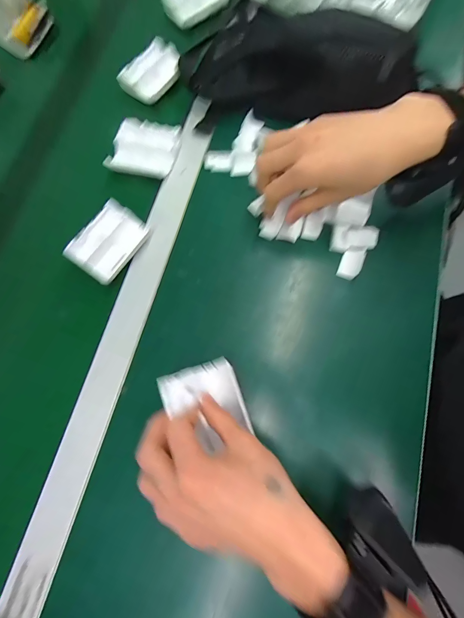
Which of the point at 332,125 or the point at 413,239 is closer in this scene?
the point at 332,125

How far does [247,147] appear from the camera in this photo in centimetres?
39.4

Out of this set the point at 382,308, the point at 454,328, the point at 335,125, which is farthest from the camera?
the point at 382,308

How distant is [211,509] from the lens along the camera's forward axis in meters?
0.209

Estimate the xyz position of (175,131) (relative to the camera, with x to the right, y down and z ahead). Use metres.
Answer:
(-0.071, -0.225, 0.376)

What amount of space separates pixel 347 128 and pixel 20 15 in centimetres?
55.0

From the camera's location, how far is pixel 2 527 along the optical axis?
1.282ft

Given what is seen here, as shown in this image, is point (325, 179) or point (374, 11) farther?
point (374, 11)

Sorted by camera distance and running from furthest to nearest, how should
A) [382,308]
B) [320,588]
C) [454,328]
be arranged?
[382,308] → [454,328] → [320,588]

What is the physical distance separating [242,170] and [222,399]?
0.271m

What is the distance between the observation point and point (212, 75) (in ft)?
1.182

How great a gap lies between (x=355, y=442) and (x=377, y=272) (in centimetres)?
21.5

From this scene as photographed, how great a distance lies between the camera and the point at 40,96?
0.651 metres

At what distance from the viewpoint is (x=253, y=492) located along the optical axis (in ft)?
0.701

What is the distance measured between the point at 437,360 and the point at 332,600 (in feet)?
0.732

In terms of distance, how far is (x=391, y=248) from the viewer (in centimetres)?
37.3

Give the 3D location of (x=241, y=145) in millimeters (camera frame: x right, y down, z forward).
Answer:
(12, -215, 392)

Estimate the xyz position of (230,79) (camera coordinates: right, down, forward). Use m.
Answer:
(-0.002, -0.277, 0.359)

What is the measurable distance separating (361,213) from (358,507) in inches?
11.08

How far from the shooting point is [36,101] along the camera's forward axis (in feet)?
2.108

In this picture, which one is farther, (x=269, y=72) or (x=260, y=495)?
(x=269, y=72)

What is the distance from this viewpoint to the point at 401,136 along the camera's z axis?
24.5cm

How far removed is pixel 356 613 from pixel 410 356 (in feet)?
0.910
